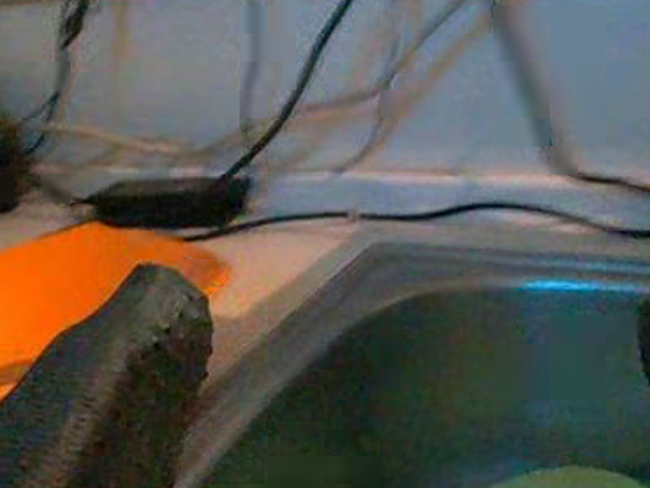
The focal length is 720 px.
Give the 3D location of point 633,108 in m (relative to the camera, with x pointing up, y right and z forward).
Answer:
(0.094, 0.214, 0.474)

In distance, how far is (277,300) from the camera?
0.48 m

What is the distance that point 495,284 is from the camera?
47.6 cm

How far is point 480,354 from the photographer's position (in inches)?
19.19

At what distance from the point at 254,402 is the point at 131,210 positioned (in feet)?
1.06

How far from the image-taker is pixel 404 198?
586 millimetres

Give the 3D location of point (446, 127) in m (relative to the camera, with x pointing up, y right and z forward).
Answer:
(0.091, 0.096, 0.551)

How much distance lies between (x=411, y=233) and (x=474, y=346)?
0.380ft

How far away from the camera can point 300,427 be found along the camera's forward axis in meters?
0.39

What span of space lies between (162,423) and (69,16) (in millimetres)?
598

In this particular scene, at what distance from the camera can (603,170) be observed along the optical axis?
504 millimetres

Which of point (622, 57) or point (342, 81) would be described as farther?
point (342, 81)

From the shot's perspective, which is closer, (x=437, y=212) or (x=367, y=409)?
(x=367, y=409)

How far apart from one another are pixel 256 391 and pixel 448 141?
10.84 inches

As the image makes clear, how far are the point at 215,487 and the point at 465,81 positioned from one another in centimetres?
34.3

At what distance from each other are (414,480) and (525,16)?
1.093ft

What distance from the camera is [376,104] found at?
0.57 meters

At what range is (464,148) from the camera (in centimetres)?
55.3

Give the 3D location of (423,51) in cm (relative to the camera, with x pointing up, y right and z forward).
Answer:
(14.3, 7.3, 52.4)

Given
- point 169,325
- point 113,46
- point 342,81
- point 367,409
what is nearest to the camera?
point 169,325

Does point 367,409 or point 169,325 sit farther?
point 367,409

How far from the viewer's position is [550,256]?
1.634ft

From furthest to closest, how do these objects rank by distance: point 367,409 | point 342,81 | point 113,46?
point 113,46 → point 342,81 → point 367,409
